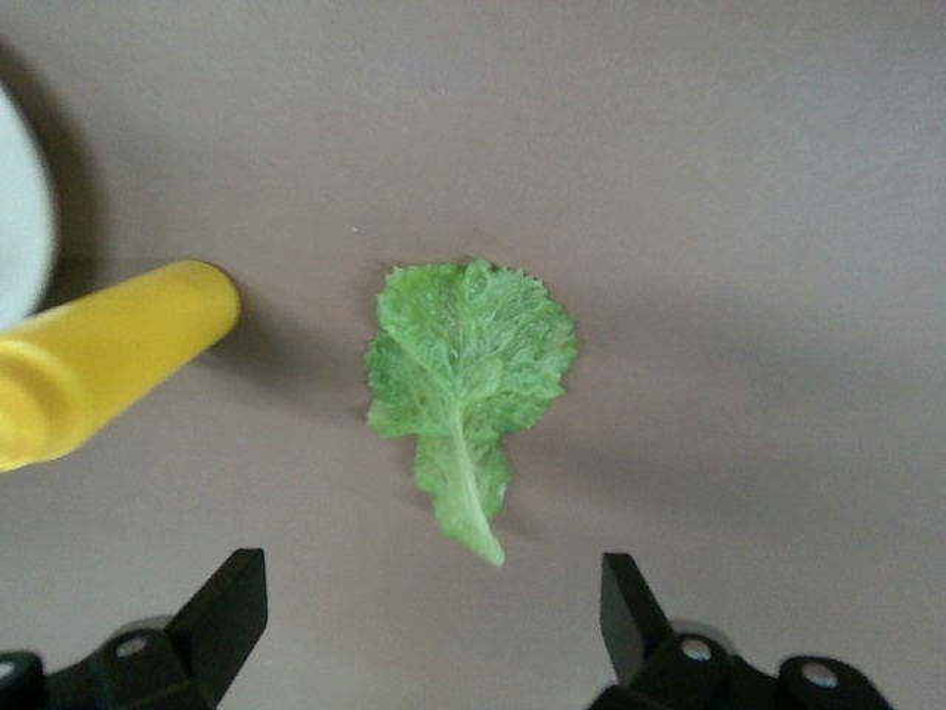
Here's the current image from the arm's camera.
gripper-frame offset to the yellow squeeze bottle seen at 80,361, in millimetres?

129 millimetres to the left / 54 millimetres up / 45 millimetres forward

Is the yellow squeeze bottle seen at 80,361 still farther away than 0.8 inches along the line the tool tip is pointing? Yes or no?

yes

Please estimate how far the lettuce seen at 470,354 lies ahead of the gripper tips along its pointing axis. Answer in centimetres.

15.4 centimetres

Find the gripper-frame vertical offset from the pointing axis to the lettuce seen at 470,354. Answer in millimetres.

44 millimetres up

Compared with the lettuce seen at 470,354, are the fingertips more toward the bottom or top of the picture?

bottom

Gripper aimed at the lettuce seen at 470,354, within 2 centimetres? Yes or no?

no

